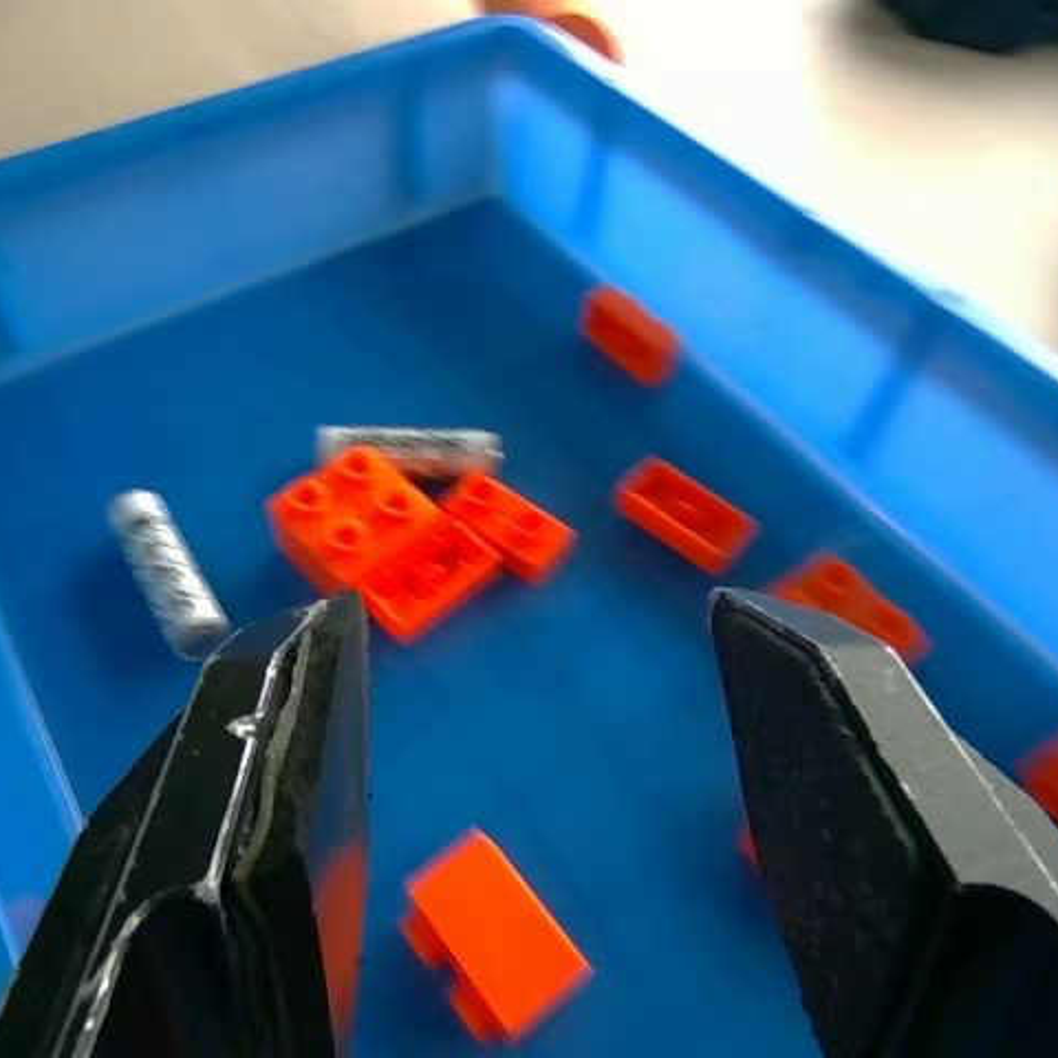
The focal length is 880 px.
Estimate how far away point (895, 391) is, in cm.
21.2
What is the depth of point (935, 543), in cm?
21.8
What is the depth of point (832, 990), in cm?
7.2
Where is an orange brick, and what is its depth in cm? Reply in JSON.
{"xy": [521, 530], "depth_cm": 21.2}
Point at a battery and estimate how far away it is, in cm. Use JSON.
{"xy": [188, 611], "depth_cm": 19.8}
